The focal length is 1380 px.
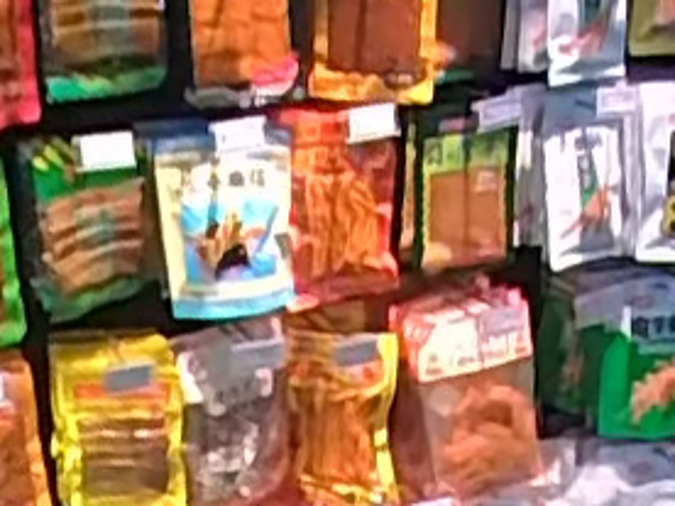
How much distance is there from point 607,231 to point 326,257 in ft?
1.467

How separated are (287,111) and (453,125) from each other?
0.856 ft

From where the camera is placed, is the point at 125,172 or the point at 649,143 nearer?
the point at 125,172

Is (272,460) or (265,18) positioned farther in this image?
(272,460)

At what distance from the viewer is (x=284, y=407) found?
6.949ft

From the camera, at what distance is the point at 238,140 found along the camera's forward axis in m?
1.895

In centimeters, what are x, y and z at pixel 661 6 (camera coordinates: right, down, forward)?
(47.2, -36.0, 199.8)

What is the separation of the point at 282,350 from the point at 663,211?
0.599 m

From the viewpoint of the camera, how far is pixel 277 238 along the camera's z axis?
2.010 metres

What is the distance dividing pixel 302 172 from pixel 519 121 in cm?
33.0

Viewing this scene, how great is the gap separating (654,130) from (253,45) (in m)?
0.628

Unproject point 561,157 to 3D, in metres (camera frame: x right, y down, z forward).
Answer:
(0.351, -0.150, 2.158)

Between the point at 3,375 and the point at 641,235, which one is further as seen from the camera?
the point at 641,235

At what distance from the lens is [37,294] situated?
1.968m

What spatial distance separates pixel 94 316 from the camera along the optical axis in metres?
1.992

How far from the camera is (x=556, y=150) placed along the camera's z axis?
7.065 feet

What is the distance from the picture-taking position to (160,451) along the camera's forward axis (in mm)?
2013

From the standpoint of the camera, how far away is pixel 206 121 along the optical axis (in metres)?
1.912

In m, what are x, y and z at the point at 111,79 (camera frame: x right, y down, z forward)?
(-0.307, -0.236, 1.857)

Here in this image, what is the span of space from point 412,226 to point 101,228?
50.3 cm

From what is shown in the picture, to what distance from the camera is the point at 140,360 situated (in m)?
1.987
